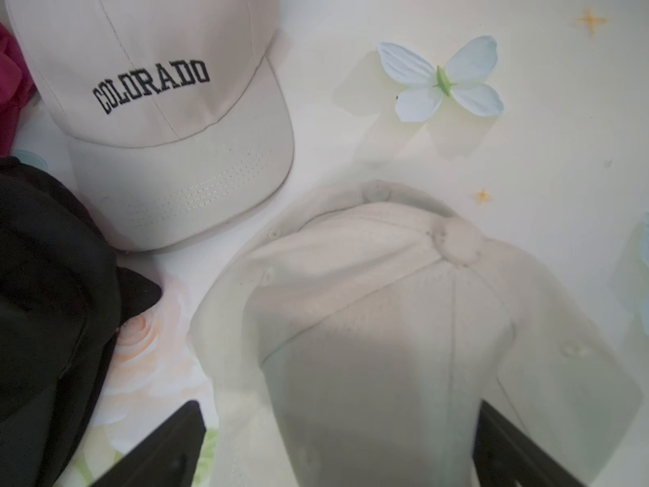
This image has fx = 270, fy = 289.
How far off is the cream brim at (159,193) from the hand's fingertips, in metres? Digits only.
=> 0.203
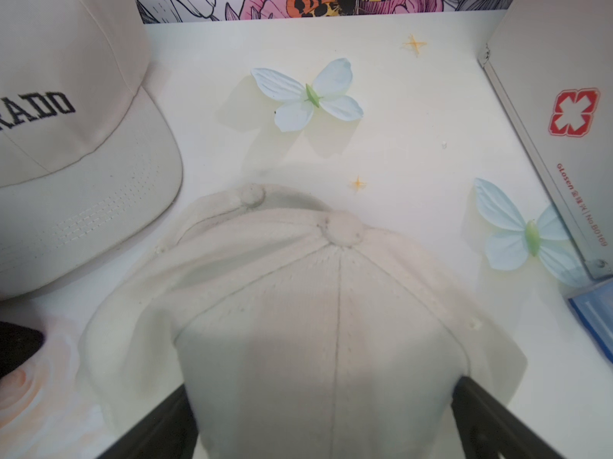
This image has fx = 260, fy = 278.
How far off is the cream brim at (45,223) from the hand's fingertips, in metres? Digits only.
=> 0.233
